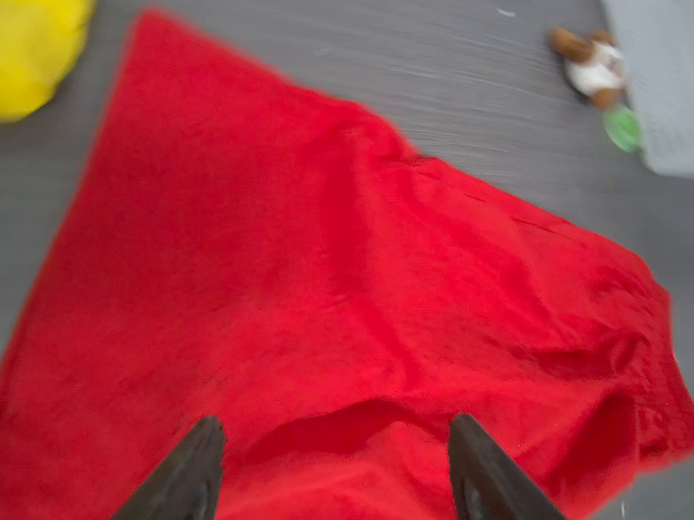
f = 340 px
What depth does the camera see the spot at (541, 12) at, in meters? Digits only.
0.429
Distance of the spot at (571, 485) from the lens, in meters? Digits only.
0.298
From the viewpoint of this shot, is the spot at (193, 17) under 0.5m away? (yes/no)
yes
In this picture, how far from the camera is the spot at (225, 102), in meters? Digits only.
0.241
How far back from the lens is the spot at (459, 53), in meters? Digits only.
0.355
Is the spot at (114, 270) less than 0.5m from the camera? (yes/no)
yes
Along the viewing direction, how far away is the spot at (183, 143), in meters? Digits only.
0.225
